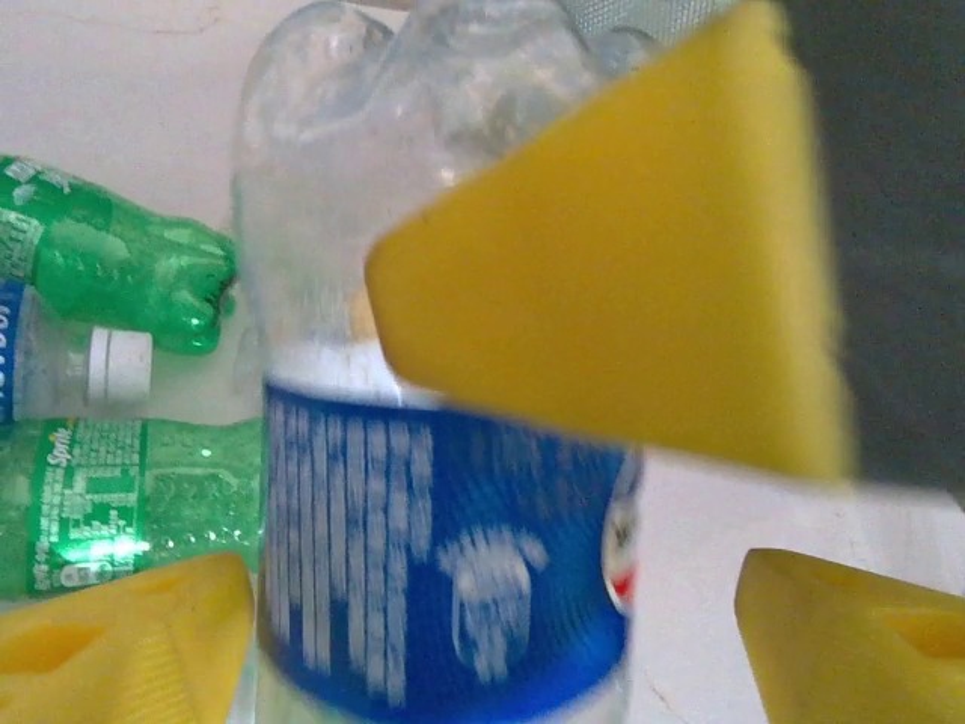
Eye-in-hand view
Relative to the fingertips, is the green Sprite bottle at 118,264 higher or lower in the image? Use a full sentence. In the image, the green Sprite bottle at 118,264 appears higher than the fingertips.
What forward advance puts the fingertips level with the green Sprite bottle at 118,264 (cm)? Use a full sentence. Measured along the approach axis, the fingertips are short of the green Sprite bottle at 118,264 by 16.5 centimetres.
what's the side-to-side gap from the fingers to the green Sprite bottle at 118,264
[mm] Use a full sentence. The lateral move that lines the hand up with the green Sprite bottle at 118,264 is 153 millimetres left.
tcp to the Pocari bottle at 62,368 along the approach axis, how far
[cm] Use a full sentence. For the fingertips to be even with the Pocari bottle at 62,368, the arm must advance 12.5 centimetres.
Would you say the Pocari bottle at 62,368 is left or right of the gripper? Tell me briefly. The Pocari bottle at 62,368 lies to the gripper's left.
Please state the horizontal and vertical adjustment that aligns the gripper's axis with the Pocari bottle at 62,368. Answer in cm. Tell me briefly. Go 15.9 centimetres left and 2.5 centimetres down.
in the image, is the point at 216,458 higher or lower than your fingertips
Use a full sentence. The point at 216,458 is higher in the image.
